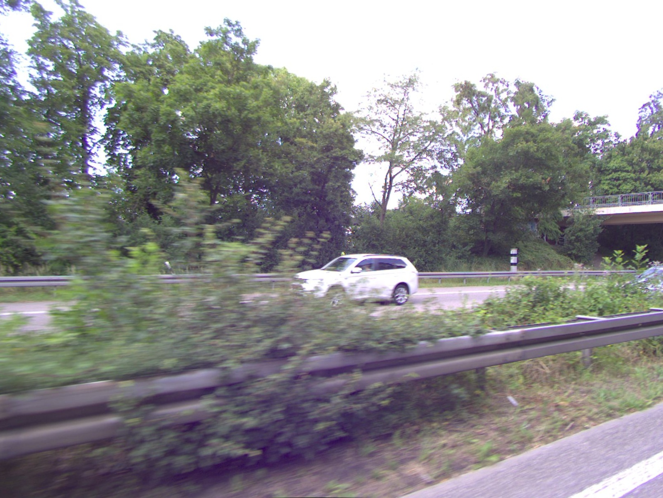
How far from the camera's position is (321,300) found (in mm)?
3068

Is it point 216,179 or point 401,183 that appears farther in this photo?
point 401,183

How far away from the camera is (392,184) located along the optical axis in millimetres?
24911

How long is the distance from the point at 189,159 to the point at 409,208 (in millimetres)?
27128

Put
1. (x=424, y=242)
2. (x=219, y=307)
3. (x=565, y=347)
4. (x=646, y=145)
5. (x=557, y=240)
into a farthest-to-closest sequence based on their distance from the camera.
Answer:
1. (x=646, y=145)
2. (x=557, y=240)
3. (x=424, y=242)
4. (x=565, y=347)
5. (x=219, y=307)

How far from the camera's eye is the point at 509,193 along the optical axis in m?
30.8

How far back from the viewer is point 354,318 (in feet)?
11.7

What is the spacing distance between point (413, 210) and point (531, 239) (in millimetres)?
10660

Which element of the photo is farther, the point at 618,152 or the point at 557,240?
the point at 618,152

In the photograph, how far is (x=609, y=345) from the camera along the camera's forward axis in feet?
18.4

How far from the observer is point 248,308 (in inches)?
106

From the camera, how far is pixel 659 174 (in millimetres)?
40699

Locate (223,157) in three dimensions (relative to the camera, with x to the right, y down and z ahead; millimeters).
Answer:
(-4572, -3701, 17155)

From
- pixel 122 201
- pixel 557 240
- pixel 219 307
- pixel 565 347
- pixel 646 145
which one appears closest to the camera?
pixel 219 307

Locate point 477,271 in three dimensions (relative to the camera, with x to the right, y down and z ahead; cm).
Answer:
(867, 126, 2446)

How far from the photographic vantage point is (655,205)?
3426cm

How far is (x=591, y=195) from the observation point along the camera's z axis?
45.3m

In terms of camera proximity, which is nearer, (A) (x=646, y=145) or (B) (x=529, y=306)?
(B) (x=529, y=306)

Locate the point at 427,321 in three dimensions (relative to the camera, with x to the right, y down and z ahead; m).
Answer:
(0.81, 0.59, 3.45)

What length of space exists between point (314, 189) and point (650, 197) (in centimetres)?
3808

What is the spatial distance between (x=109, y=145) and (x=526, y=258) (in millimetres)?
33633

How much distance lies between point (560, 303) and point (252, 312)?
579 centimetres

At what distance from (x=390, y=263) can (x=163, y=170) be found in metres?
10.3
